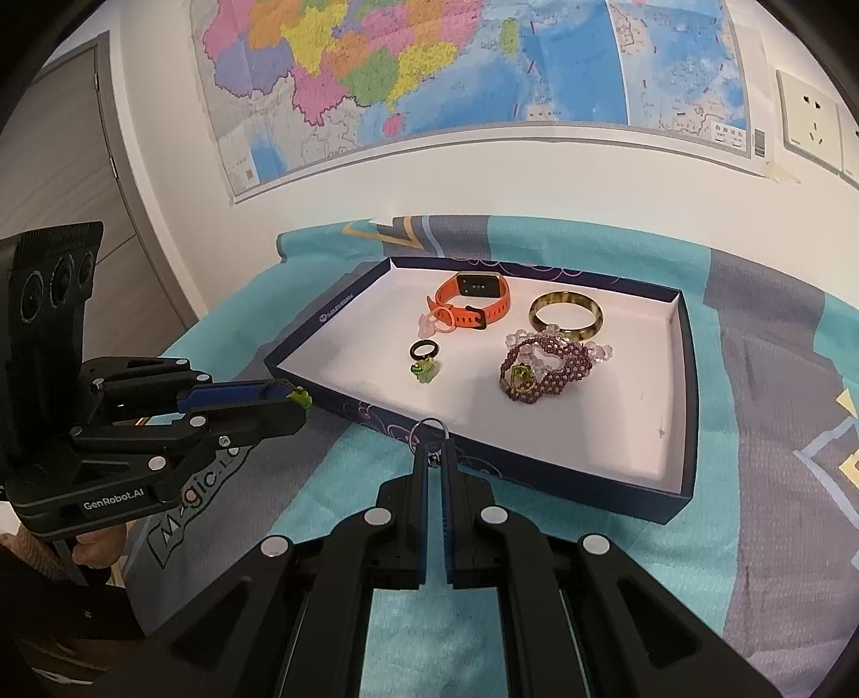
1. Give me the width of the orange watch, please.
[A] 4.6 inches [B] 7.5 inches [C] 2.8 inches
[C] 2.8 inches
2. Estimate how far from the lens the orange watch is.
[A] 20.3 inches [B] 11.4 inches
[B] 11.4 inches
